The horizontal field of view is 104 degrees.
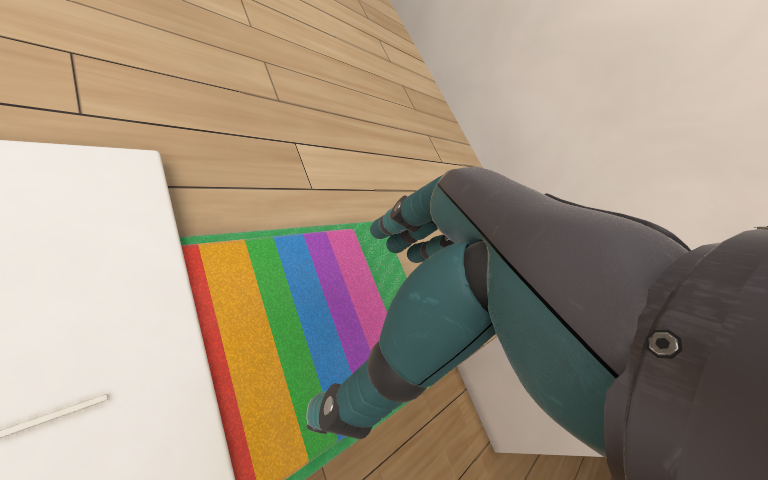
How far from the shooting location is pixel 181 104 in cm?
35.4

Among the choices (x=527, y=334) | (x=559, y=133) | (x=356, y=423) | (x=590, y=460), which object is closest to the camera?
(x=527, y=334)

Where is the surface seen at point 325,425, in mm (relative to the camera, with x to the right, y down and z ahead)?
(-22, 70, 112)

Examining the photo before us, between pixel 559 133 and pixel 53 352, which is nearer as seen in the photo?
pixel 53 352

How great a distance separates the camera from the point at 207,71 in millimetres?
400

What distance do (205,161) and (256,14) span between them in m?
0.357

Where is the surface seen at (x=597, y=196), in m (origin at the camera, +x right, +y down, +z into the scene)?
(0.720, -0.147, 1.007)

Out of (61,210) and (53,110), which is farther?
(53,110)

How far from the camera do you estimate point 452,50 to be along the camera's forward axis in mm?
1327

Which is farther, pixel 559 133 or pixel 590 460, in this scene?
pixel 590 460

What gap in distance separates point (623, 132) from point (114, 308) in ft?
4.129

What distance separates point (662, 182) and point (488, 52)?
787mm

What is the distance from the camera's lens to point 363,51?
2.342 feet

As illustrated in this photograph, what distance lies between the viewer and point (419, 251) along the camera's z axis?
0.676 ft

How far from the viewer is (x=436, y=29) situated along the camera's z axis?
137.2 centimetres

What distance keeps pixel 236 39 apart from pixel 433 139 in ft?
1.458

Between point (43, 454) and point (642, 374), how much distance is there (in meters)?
0.291

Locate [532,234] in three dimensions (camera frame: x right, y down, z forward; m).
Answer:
(0.034, -0.001, 0.068)

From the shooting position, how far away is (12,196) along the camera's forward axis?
8.52 inches

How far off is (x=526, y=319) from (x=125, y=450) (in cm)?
26.6

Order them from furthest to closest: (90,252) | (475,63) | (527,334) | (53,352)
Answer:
(475,63), (90,252), (53,352), (527,334)

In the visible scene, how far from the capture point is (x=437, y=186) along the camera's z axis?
0.125m

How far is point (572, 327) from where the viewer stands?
0.174 ft
